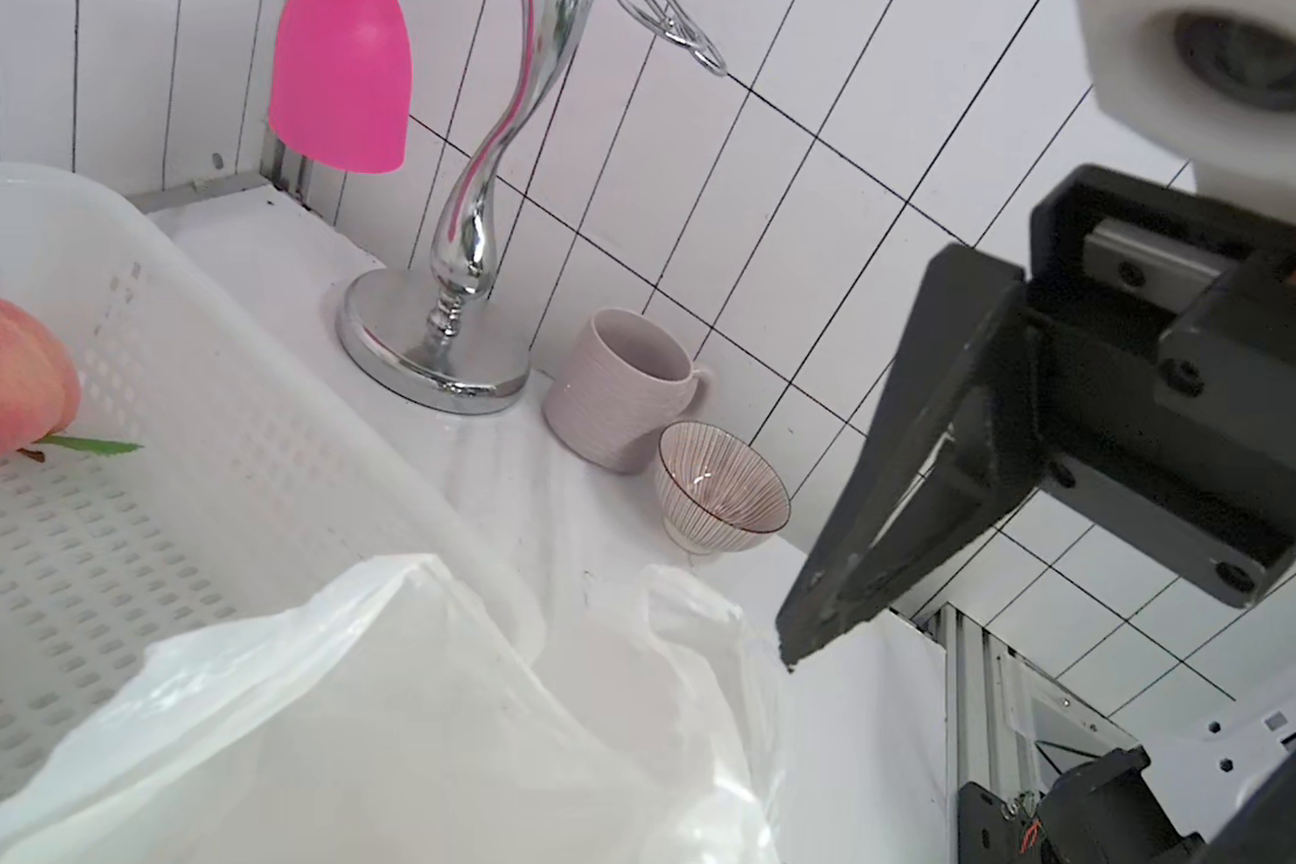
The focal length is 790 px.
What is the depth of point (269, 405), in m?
0.39
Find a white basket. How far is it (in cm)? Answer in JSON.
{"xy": [81, 554], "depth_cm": 37.0}
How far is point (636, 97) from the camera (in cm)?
61.1
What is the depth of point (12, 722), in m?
0.31
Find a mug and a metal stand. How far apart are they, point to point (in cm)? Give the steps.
Mug: at (626, 383), depth: about 58.2 cm
Metal stand: at (424, 339), depth: about 59.5 cm
Difference across the image: about 15.8 cm
Depth difference = 59.5 - 58.2 = 1.3 cm
Straight-line distance = sqrt(difference across the image^2 + depth difference^2) = sqrt(15.8^2 + 1.3^2) = 15.9 cm
